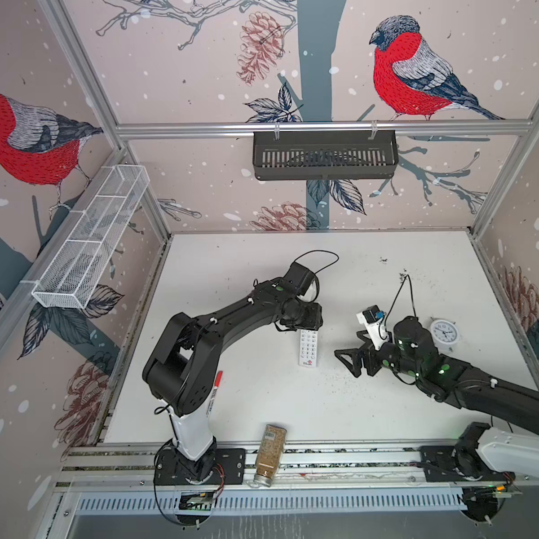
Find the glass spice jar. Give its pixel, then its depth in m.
(271, 450), 0.728 m
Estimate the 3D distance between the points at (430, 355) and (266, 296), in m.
0.34
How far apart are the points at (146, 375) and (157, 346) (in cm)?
4.7
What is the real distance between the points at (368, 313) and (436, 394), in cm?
20.2
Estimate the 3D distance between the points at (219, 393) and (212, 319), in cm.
42.8
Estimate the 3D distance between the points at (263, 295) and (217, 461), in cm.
42.4
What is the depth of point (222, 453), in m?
0.77
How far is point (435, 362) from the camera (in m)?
0.65
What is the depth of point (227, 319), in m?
0.54
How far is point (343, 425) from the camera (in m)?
0.81
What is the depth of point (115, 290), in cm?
98.9
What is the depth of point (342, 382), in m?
0.88
